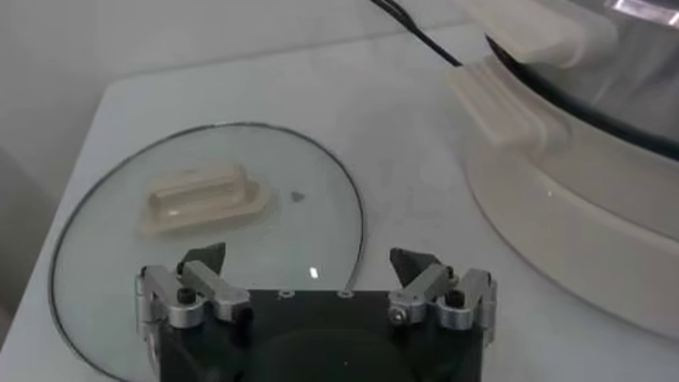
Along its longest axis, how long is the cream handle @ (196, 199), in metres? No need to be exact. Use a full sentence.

The longest visible dimension of the cream handle @ (196, 199) is 0.10 m.

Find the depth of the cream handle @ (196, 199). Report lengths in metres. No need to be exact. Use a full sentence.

In camera coordinates, the cream handle @ (196, 199) has a depth of 0.34 m.

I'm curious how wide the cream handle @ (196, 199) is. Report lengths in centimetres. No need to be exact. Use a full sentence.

To grasp the cream handle @ (196, 199), the gripper must open about 5 cm.

